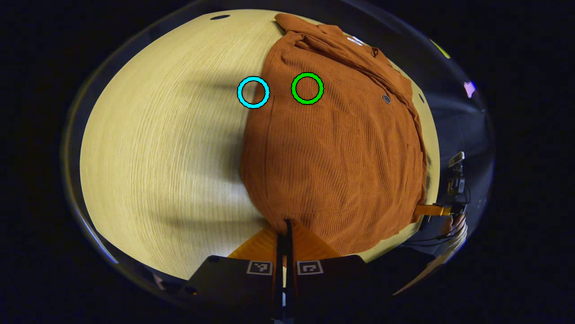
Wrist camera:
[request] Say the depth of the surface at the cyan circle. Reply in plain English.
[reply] It's 15.5 cm away.
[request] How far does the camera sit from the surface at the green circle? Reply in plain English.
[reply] I'd estimate 17.6 cm.
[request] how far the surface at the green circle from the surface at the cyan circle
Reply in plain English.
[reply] Somewhere around 7.6 cm.
